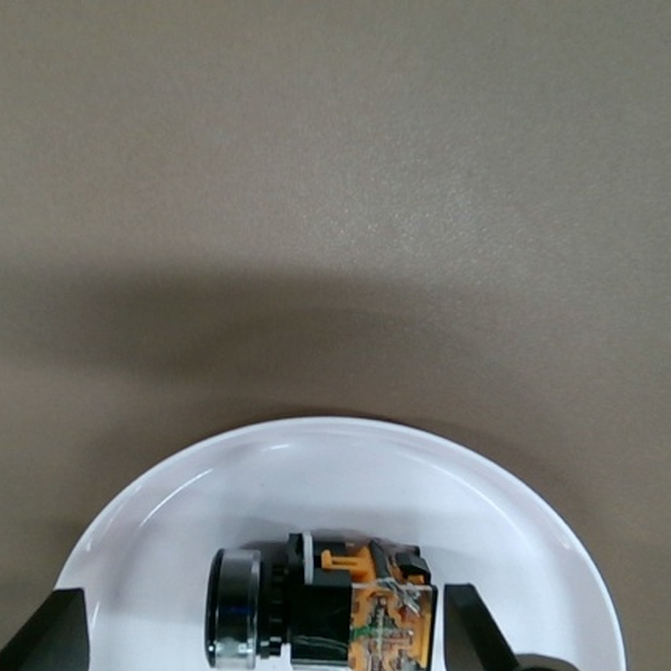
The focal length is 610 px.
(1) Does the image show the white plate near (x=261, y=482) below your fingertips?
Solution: no
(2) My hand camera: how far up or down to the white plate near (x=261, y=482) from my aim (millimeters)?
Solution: up by 23
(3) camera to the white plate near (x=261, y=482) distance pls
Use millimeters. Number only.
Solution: 191
